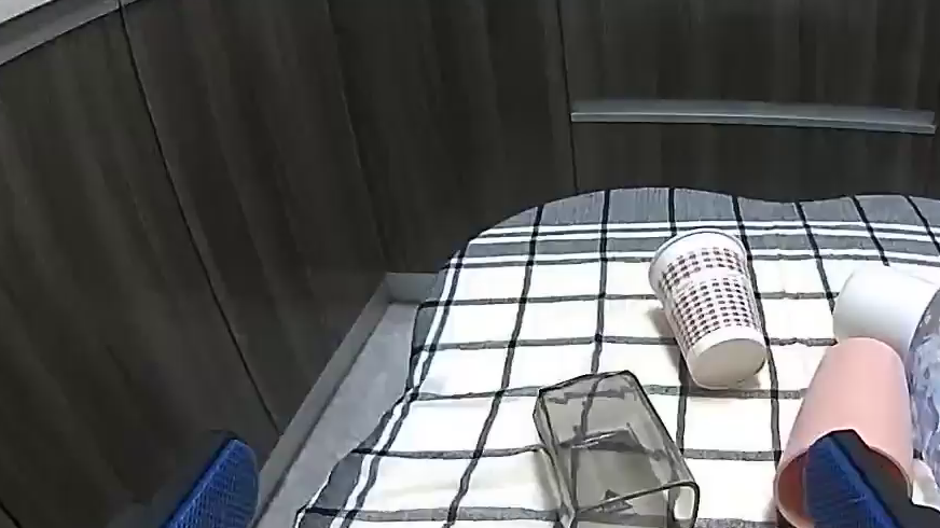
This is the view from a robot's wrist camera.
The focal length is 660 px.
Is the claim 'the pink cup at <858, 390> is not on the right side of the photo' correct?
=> no
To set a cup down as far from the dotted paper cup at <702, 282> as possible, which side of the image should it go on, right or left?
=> left
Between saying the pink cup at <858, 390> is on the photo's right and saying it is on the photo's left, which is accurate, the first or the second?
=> the first
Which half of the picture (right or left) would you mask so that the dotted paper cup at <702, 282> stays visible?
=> left
